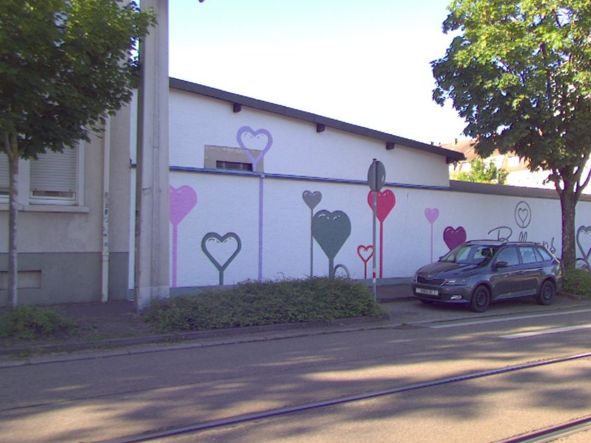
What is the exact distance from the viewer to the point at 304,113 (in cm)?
1414

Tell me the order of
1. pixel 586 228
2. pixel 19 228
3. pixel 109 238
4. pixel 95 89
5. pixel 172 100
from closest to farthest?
pixel 95 89 → pixel 19 228 → pixel 109 238 → pixel 172 100 → pixel 586 228

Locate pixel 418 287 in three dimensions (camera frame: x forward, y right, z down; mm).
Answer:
(12315, 2755, 1413)

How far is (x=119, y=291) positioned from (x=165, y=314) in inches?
123

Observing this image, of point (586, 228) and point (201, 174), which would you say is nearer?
point (201, 174)

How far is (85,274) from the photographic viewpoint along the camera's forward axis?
1093 cm

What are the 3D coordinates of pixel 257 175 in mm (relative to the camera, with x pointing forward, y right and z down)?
(13198, -941, -1074)

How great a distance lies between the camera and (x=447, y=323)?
9740 millimetres

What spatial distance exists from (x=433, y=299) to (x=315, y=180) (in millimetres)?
4101

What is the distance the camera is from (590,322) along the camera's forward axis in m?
9.65

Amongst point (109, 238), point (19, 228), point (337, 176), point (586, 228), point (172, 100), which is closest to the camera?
point (19, 228)

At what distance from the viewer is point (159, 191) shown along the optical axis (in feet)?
31.2

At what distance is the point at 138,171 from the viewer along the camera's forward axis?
927 centimetres

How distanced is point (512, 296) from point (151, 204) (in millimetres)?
9368

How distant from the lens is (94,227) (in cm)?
1106

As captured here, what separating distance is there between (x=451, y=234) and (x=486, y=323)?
24.7 ft

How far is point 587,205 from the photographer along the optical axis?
21.2 metres

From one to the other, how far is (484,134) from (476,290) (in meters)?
5.64

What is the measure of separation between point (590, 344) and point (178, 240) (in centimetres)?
812

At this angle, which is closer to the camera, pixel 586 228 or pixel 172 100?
pixel 172 100

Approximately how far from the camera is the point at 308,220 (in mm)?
14038

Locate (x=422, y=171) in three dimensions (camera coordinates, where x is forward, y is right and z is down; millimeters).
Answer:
(16879, 3898, -1475)

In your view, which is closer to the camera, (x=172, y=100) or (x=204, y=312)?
(x=204, y=312)
